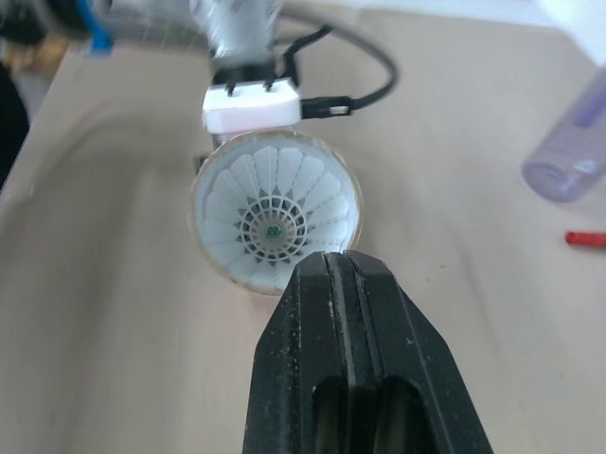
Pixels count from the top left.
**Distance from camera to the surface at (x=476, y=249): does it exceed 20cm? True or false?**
True

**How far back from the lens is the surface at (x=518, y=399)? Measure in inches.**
10.1in

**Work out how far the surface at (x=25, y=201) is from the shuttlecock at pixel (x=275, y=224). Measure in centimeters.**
20.9cm

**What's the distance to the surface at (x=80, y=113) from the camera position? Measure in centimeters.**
35.5cm

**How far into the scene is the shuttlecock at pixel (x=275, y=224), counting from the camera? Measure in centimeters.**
24.4cm

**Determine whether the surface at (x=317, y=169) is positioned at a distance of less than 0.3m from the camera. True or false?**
True

